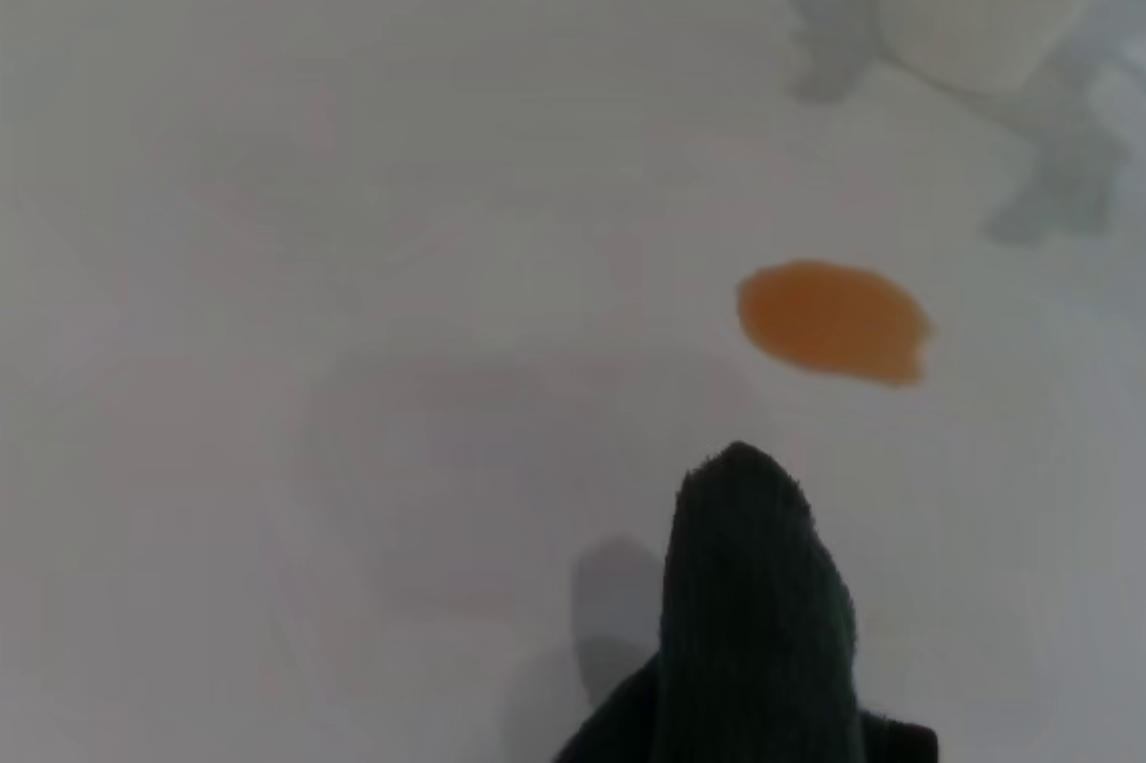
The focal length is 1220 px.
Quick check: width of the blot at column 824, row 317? 5 cm
